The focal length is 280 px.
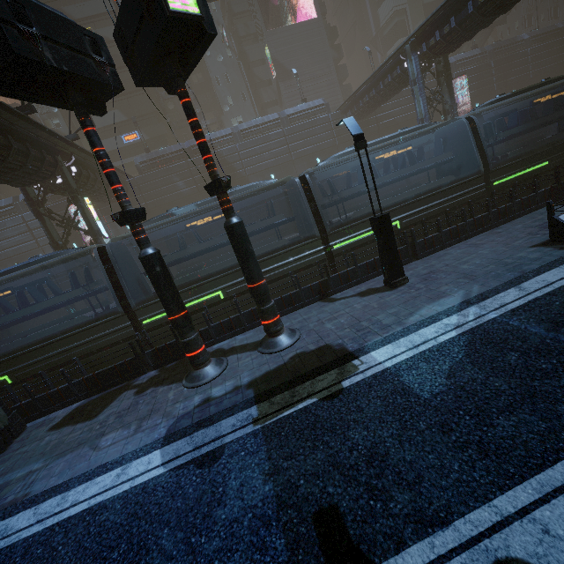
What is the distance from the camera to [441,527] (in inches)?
125

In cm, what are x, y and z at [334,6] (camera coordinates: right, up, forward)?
(1249, 6561, 6719)

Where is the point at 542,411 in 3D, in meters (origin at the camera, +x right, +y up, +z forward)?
(3.69, -1.83, 4.00)

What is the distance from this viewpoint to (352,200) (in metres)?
19.1

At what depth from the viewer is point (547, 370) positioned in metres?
4.59

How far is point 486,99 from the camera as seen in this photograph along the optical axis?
38469 mm

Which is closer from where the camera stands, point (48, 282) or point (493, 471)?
point (493, 471)

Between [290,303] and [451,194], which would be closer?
[290,303]

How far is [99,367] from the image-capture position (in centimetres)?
1113

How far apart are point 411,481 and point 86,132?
9365mm

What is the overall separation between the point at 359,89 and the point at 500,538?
35520mm

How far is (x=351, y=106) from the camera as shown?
3216cm

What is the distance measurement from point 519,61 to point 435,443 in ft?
183

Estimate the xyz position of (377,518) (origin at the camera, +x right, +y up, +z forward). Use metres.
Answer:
(1.17, -2.90, 3.46)

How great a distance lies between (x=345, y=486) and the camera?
3961mm

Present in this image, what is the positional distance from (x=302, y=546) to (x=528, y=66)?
58.6 metres

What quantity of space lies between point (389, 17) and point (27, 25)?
7111 centimetres

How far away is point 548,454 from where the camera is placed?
3479mm

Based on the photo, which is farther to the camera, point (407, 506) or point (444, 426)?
point (444, 426)

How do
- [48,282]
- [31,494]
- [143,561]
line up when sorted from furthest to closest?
1. [48,282]
2. [31,494]
3. [143,561]

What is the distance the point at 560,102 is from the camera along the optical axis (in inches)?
540

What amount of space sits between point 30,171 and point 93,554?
62.4ft

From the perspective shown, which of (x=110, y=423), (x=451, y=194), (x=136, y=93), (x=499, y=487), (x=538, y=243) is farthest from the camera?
(x=136, y=93)
